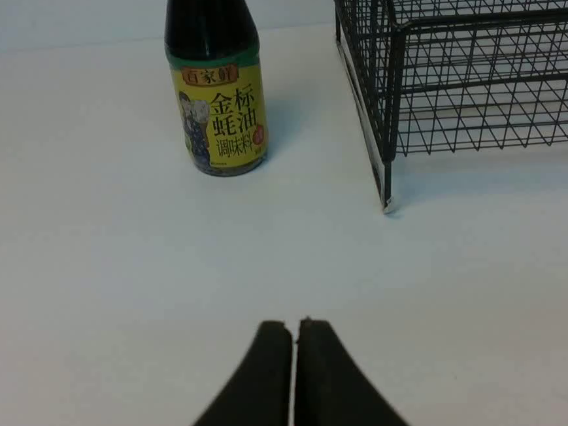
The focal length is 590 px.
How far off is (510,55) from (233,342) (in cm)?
33.6

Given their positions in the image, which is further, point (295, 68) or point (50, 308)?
point (295, 68)

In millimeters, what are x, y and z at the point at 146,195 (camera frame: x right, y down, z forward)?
(-87, -11, 371)

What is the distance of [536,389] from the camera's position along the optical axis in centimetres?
25.5

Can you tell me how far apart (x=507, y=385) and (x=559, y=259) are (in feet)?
0.29

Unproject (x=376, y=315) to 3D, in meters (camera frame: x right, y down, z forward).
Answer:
(0.045, 0.051, 0.290)

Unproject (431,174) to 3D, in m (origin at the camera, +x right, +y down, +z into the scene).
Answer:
(0.093, -0.025, 0.373)

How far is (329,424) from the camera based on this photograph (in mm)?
77

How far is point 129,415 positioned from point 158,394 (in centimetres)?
1.5

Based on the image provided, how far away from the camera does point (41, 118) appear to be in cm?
44.8

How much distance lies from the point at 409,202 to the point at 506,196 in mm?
58

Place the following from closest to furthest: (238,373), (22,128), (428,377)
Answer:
(238,373) → (428,377) → (22,128)

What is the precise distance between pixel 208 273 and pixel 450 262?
0.13m

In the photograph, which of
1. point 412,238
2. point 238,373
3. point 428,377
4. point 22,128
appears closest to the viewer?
point 238,373

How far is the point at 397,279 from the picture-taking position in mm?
307

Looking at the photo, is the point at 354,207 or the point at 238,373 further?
the point at 354,207

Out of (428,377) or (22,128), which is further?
(22,128)

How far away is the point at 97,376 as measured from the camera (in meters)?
0.27

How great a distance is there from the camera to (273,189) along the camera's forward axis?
369mm

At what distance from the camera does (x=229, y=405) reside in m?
0.08

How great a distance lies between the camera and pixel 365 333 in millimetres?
282

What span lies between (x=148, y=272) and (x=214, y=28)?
0.14 metres

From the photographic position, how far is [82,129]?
434 millimetres
